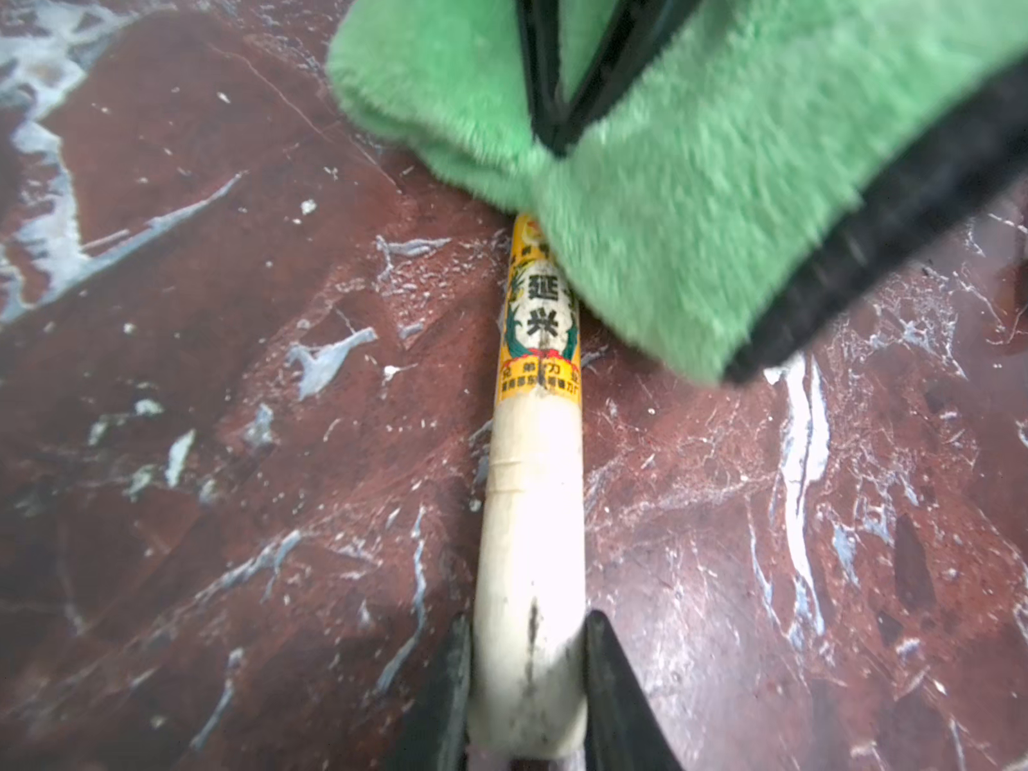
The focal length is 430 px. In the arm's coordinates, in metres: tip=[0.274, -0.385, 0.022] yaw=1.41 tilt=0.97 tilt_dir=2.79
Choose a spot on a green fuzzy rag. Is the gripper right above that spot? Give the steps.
Green fuzzy rag: at (680, 200)
Where the gripper would land: (528, 629)
Error right in the picture ≈ 0.019 m
Error up in the picture ≈ 0.074 m
Picture right, in the arm's axes = (cos(yaw), sin(yaw)) = (cos(1.41), sin(1.41)) = (0.160, 0.987)
Picture up, in the arm's axes = (-sin(yaw), cos(yaw)) = (-0.987, 0.160)
Move = error right × picture right + error up × picture up = 0.019 × (0.160, 0.987) + 0.074 × (-0.987, 0.160) = (-0.070, 0.031) m
Target = tip + move = (0.274, -0.385) + (-0.070, 0.031) = (0.204, -0.354) m
Distance to move = √((-0.070)² + 0.031²) = 0.077 m
Lined up (within 0.02 m)? 0.077 ≥ 0.02, so no
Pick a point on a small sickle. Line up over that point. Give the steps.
Small sickle: at (530, 534)
Where the gripper would land: (528, 629)
Error right in the picture ≈ -0.003 m
Error up in the picture ≈ 0.017 m
Picture right, in the arm's axes = (cos(yaw), sin(yaw)) = (cos(1.41), sin(1.41)) = (0.160, 0.987)
Picture up, in the arm's axes = (-sin(yaw), cos(yaw)) = (-0.987, 0.160)
Move = error right × picture right + error up × picture up = -0.003 × (0.160, 0.987) + 0.017 × (-0.987, 0.160) = (-0.017, 0.000) m
Target = tip + move = (0.274, -0.385) + (-0.017, 0.000) = (0.257, -0.385) m
Distance to move = √((-0.017)² + 0.000²) = 0.017 m
Lined up already (within 0.02 m)? 0.017 < 0.02, so yes
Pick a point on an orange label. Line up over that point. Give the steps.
Orange label: at (539, 321)
Where the gripper would land: (528, 629)
Error right in the picture ≈ -0.001 m
Error up in the picture ≈ 0.066 m
Picture right, in the arm's axes = (cos(yaw), sin(yaw)) = (cos(1.41), sin(1.41)) = (0.160, 0.987)
Picture up, in the arm's axes = (-sin(yaw), cos(yaw)) = (-0.987, 0.160)
Move = error right × picture right + error up × picture up = -0.001 × (0.160, 0.987) + 0.066 × (-0.987, 0.160) = (-0.065, 0.010) m
Target = tip + move = (0.274, -0.385) + (-0.065, 0.010) = (0.209, -0.375) m
Distance to move = √((-0.065)² + 0.010²) = 0.066 m
Lined up already (within 0.02 m)? 0.066 ≥ 0.02, so no
